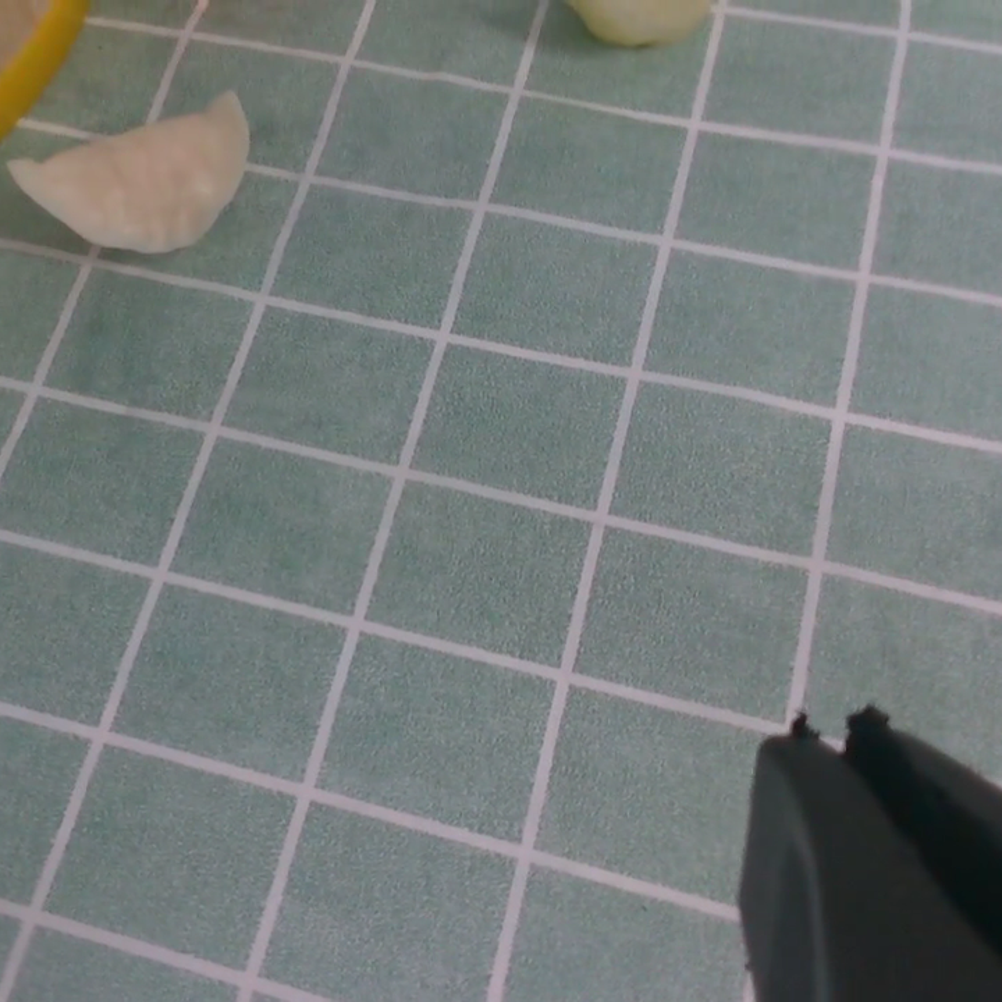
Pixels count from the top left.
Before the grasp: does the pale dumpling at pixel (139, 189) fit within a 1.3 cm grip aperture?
nope
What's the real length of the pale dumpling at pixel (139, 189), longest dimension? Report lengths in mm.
approx. 52 mm
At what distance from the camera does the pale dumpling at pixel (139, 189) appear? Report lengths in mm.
approx. 325 mm
